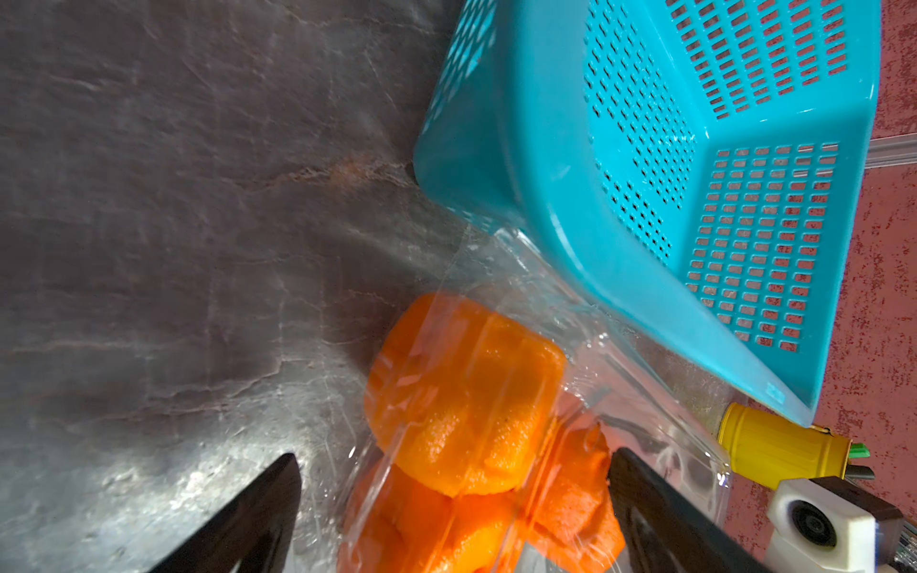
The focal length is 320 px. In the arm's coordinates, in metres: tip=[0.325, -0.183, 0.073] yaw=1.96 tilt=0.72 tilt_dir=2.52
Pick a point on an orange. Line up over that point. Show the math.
Orange: pixel (473, 424)
Going straight down, the gripper lands at: (438, 450)
Offset right in the image ≈ 0.012 m
Offset up in the image ≈ 0.005 m
Image right, in the arm's axes = (cos(yaw), sin(yaw)) = (cos(1.96), sin(1.96)) = (-0.379, 0.925)
Image up, in the arm's axes = (-sin(yaw), cos(yaw)) = (-0.925, -0.379)
Move = offset right × image right + offset up × image up = 0.012 × (-0.379, 0.925) + 0.005 × (-0.925, -0.379) = (-0.009, 0.009) m
New position = tip + move = (0.325, -0.183) + (-0.009, 0.009) = (0.316, -0.174) m
Distance to move = √((-0.009)² + 0.009²) = 0.013 m
Lined up before moving (within 0.02 m)? 0.013 < 0.02, so yes
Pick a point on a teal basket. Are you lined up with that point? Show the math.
Teal basket: pixel (657, 132)
Going straight down, the gripper lands at: (438, 450)
Offset right in the image ≈ 0.244 m
Offset up in the image ≈ 0.145 m
Image right, in the arm's axes = (cos(yaw), sin(yaw)) = (cos(1.96), sin(1.96)) = (-0.379, 0.925)
Image up, in the arm's axes = (-sin(yaw), cos(yaw)) = (-0.925, -0.379)
Move = offset right × image right + offset up × image up = 0.244 × (-0.379, 0.925) + 0.145 × (-0.925, -0.379) = (-0.227, 0.171) m
New position = tip + move = (0.325, -0.183) + (-0.227, 0.171) = (0.098, -0.012) m
Distance to move = √((-0.227)² + 0.171²) = 0.284 m
Lined up (within 0.02 m)? 0.284 ≥ 0.02, so no
